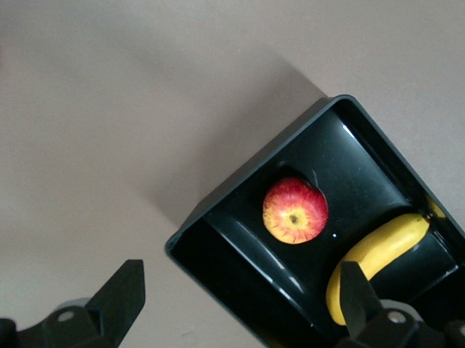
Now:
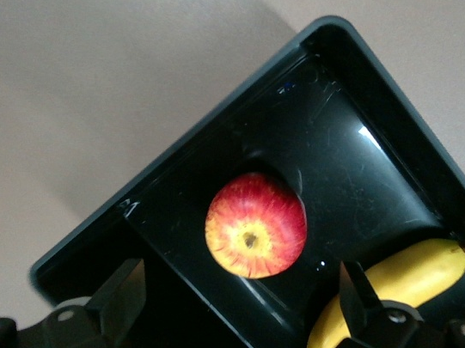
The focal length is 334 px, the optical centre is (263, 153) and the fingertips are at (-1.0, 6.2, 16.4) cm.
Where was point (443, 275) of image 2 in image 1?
[412, 236]
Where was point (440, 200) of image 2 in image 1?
[409, 189]
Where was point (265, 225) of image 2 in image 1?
[304, 209]
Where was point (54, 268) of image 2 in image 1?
[174, 244]
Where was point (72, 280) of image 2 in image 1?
[184, 251]
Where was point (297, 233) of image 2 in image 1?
[323, 213]
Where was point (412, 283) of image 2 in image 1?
[394, 242]
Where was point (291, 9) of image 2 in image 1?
[311, 70]
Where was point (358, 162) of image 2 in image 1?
[356, 166]
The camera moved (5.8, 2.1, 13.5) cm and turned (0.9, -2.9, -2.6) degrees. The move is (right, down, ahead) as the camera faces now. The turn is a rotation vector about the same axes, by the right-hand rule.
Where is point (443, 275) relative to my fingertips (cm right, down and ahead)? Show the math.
Same point in image 1: (412, 236)
Lens distortion: small
Corrected for the turn = (412, 236) rotated by (-0.9, 2.9, 2.6) degrees = (429, 251)
Disparity in y = 251 - 275 = -24 px
Pixels from centre = 251 - 153 = 98 px
Depth = (focal length * move down - pixels from centre * move ahead) / disparity = (334 * 2.1 - 98 * 13.5) / (-24) = (701.4 - 1323) / (-24) = -621.6 / (-24) = 25.9 cm
Right of the camera = (x - centre x) * depth / focal length = (443 - 263) * 25.9 / 334 = 14.0 cm
Down from the camera = (y - centre y) * depth / focal length = (275 - 153) * 25.9 / 334 = 9.5 cm
Offset = (right, down, depth) - fingertips = (14.0, 9.5, 25.9) - (-1.0, 6.2, 16.4) = (15.0, 3.3, 9.5) cm
Would closing now pinch that exact spot? no
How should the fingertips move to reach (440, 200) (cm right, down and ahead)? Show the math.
Same point in image 1: (409, 189)
Lens distortion: small
Corrected for the turn = (409, 189) rotated by (-0.9, 2.9, 2.6) degrees = (428, 202)
Disparity in x = 428 - 440 = -12 px
Pixels from centre = 428 - 263 = 165 px
Depth = (focal length * move right - pixels from centre * move ahead) / disparity = (334 * 5.8 - 165 * 13.5) / (-12) = (1937.2 - 2227.5) / (-12) = -290.3 / (-12) = 24.2 cm
Right of the camera ~ 13.0 cm
Down from the camera ~ 3.5 cm
Offset = (right, down, depth) - fingertips = (13.0, 3.5, 24.2) - (-1.0, 6.2, 16.4) = (14.0, -2.7, 7.8) cm
Would closing now pinch that exact spot? no
